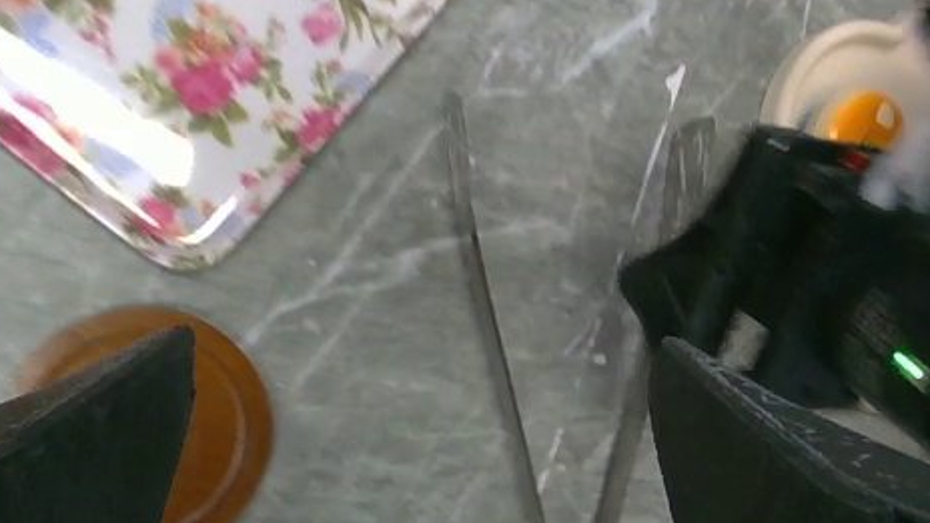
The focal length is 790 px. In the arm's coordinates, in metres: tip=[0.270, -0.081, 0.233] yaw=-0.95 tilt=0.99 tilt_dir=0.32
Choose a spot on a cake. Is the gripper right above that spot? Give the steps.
Cake: pixel (858, 119)
Going straight down, the gripper lands at: (235, 310)
Offset right in the picture ≈ 0.335 m
Offset up in the picture ≈ 0.111 m
Picture right, in the arm's axes = (cos(yaw), sin(yaw)) = (cos(-0.95), sin(-0.95)) = (0.582, -0.813)
Picture up, in the arm's axes = (-sin(yaw), cos(yaw)) = (0.813, 0.582)
Move = offset right * picture right + offset up * picture up = 0.335 * (0.582, -0.813) + 0.111 * (0.813, 0.582) = (0.285, -0.208) m
Goal = tip + move = (0.270, -0.081) + (0.285, -0.208) = (0.555, -0.289) m
Length of the move = sqrt(0.285^2 + (-0.208)^2) = 0.353 m
Lined up (within 0.02 m)? 0.353 >= 0.02, so no
